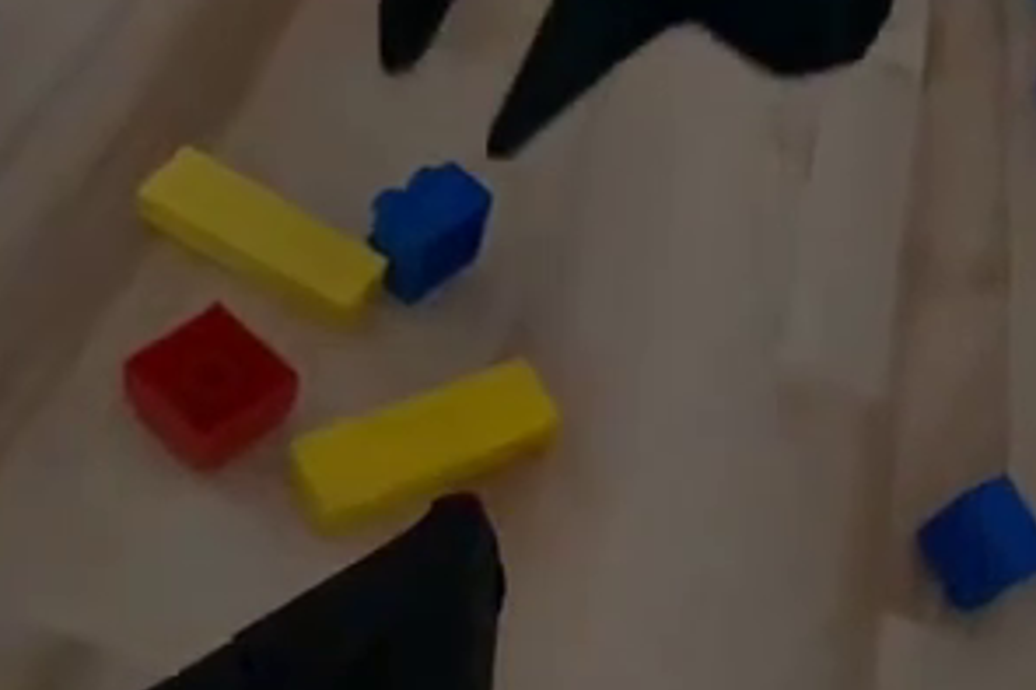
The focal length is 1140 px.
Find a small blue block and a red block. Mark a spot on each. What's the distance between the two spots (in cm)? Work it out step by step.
Small blue block: pixel (428, 215), depth: about 34.2 cm
Red block: pixel (211, 387), depth: about 30.1 cm
Offset in the image plane: about 7.0 cm
Depth offset = 34.2 - 30.1 = 4.1 cm
Total distance = sqrt(offset in the image plane^2 + depth offset^2) = sqrt(7.0^2 + 4.1^2) = 8.1 cm
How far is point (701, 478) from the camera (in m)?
0.365
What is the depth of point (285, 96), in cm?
38.8
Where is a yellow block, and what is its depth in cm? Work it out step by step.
Pixel: (204, 201)
Opposite edges: (151, 176), (369, 296)
Size in the image = sqrt((369 - 151)^2 + (296 - 176)^2) = 249 px
Actual size: about 7.4 cm
Depth = focal length * actual size / size in the image = 1140 * 7.4 / 249 = 33.9 cm
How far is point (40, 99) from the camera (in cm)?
35.4
